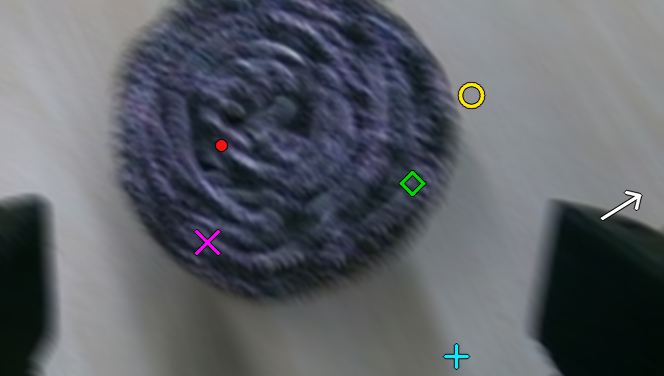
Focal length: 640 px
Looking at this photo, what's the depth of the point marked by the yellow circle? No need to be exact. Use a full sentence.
The camera sees the point marked by the yellow circle at a depth of 15 cm.

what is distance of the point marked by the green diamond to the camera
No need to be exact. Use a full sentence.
The distance between the lens and the point marked by the green diamond is 11 cm.

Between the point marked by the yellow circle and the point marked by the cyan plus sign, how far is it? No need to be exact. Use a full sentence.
Measured in 3D, the distance from the point marked by the cyan plus sign to the point marked by the yellow circle is 6 cm.

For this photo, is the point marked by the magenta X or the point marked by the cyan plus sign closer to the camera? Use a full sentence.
Of the point marked by the magenta X and the point marked by the cyan plus sign, the one in front from the camera's view is the point marked by the magenta X.

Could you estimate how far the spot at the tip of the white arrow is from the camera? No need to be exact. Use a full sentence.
The distance from the camera to the spot at the tip of the white arrow is 15 cm.

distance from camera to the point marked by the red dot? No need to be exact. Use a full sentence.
The z-distance from the camera to the point marked by the red dot is 10 cm.

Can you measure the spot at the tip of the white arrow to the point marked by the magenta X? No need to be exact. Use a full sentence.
The spot at the tip of the white arrow and the point marked by the magenta X are 10 cm apart.

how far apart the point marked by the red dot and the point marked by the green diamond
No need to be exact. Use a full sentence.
The vector from the point marked by the red dot to the point marked by the green diamond has a length of 3 cm.

